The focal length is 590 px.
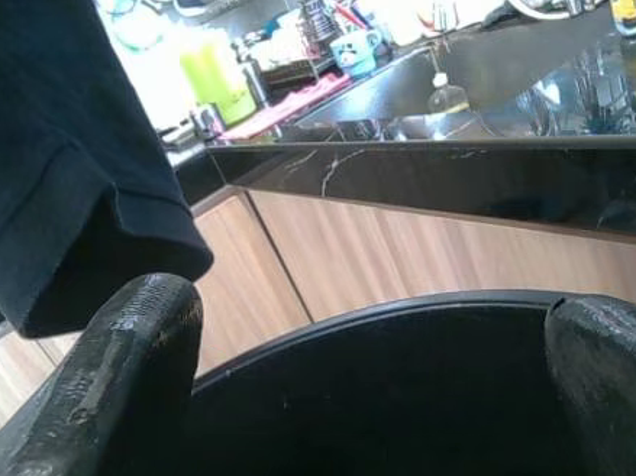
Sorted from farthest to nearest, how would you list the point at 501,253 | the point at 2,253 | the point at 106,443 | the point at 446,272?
the point at 446,272
the point at 501,253
the point at 2,253
the point at 106,443

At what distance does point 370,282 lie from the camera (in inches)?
41.76

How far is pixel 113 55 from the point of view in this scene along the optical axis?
0.968 ft

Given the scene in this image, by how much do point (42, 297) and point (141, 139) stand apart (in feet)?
0.30

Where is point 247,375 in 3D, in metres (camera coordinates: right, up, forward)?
(-0.033, -0.064, 0.269)

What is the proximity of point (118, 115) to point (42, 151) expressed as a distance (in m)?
0.06

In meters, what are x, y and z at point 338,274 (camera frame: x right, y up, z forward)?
(0.041, -0.073, 1.170)

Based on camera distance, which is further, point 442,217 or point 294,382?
point 442,217

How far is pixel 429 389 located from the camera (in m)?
0.26

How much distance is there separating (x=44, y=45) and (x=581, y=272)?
0.53 meters

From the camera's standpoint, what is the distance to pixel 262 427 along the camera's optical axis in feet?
0.91

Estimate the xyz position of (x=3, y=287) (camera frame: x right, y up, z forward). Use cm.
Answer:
(-12.3, -1.9, 22.8)

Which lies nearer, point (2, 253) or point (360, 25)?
point (2, 253)

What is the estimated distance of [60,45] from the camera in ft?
0.88

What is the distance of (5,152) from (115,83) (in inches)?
3.10

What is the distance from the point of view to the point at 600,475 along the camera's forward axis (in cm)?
8.5

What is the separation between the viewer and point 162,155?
30.3 cm

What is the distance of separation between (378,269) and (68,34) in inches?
30.28

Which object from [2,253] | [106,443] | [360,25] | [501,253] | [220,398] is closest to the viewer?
[106,443]

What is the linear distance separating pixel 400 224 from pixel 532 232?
261 millimetres

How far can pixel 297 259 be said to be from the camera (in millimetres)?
1344

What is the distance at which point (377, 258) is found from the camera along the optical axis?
0.98 metres

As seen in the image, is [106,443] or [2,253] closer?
[106,443]
